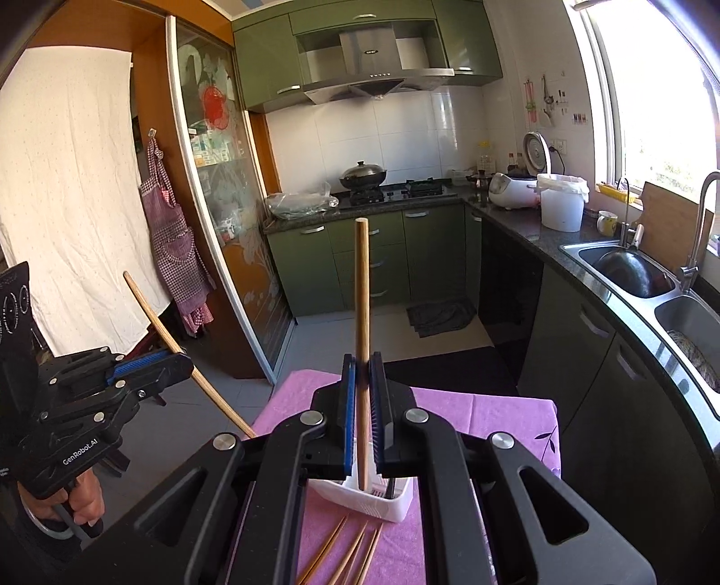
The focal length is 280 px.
Looking at the pink tablecloth at column 486, row 416 and the spot at column 242, row 117, the one further back is the spot at column 242, row 117.
Of the white plastic utensil caddy at column 396, row 500 and the spot at column 152, row 279, the one nearer the lens is the white plastic utensil caddy at column 396, row 500.
The spot at column 246, row 281 is at a depth of one hundred forty-four centimetres.
Between the spot at column 478, row 141 and the spot at column 210, row 412, the lens is nearest to the spot at column 210, row 412.
In camera coordinates, the spot at column 136, row 162 has a depth of ninety-one centimetres.
In the real scene, the white plastic utensil caddy at column 396, row 500 and the pink tablecloth at column 486, row 416 are separated by twenty-nine centimetres, point to point.
